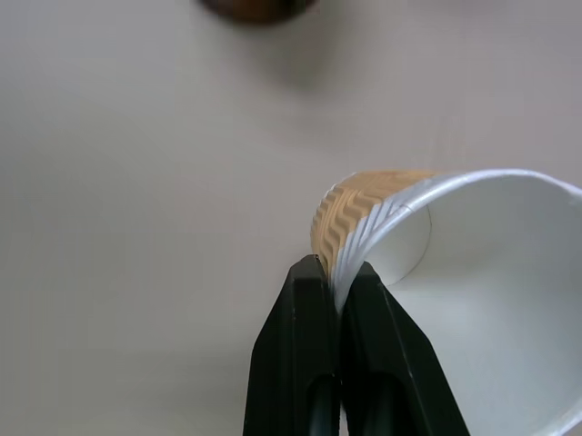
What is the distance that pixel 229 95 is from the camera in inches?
8.70

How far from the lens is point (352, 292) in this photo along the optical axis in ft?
0.233

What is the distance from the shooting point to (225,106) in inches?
8.73

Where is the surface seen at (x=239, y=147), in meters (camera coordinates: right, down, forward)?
(-0.029, -0.045, 0.230)

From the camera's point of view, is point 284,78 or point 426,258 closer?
point 426,258

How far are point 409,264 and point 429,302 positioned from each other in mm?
19

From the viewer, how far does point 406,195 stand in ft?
0.247

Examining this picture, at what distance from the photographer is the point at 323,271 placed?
0.077m

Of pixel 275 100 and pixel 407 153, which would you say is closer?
pixel 275 100

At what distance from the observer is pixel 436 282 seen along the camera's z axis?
144mm

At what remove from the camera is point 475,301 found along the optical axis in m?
0.127

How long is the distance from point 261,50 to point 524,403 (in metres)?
0.214

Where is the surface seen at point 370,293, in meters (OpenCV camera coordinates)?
(0.017, 0.015, 0.071)

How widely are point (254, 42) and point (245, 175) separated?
8.2cm

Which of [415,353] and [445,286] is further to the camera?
[445,286]

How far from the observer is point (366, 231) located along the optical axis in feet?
0.245

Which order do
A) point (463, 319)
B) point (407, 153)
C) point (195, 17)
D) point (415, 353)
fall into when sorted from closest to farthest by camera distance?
point (415, 353)
point (463, 319)
point (195, 17)
point (407, 153)

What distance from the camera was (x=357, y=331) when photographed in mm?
65

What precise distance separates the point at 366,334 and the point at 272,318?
0.059 feet

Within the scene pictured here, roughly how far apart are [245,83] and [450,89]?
0.172 metres

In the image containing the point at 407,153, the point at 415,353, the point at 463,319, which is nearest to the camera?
the point at 415,353

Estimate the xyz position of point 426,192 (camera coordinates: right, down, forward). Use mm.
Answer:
(29, -5, 75)
